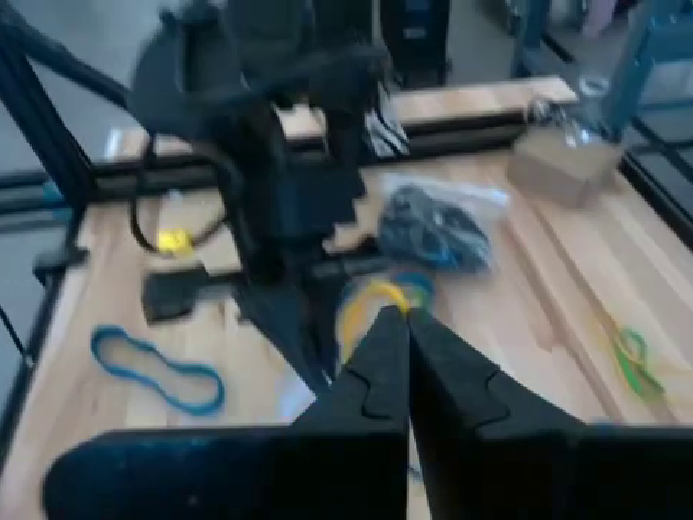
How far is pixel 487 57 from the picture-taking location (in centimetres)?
252.7

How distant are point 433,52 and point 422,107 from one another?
1634mm

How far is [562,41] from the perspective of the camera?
2.635 metres

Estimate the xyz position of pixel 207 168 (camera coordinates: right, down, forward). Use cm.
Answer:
(-19.5, -12.9, 66.2)

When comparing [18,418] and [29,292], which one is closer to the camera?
[18,418]

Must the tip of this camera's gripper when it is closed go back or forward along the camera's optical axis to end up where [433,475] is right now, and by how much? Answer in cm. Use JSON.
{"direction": "back", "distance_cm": 2.8}

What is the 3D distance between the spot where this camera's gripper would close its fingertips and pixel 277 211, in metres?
0.183

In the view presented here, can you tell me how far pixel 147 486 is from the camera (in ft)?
0.118

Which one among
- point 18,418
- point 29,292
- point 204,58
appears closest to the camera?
point 204,58

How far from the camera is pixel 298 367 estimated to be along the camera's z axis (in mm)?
298

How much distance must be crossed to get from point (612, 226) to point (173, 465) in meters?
0.636

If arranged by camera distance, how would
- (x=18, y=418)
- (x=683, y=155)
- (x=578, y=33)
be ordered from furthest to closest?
1. (x=578, y=33)
2. (x=683, y=155)
3. (x=18, y=418)

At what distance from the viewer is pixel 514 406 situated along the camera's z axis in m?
0.063

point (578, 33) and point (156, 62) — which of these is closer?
point (156, 62)

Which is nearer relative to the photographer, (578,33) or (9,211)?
(9,211)

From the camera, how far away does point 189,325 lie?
49.6 centimetres

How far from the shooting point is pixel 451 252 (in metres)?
0.493

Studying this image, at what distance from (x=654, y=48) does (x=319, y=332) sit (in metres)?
1.308

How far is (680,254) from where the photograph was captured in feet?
1.732

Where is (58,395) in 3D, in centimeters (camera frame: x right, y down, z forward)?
(-27.3, 12.8, 45.1)

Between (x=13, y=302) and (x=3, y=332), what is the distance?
3.6cm

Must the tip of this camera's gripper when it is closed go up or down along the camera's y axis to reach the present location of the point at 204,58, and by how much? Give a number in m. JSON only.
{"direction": "up", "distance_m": 0.128}

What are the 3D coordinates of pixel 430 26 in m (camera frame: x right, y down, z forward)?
(0.387, -1.063, 2.099)

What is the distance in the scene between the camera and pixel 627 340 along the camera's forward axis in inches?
17.94

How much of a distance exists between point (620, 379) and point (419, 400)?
1.410ft

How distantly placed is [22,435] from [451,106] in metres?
0.706

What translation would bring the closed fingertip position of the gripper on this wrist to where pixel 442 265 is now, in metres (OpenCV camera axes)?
(0.089, -0.013, 0.390)
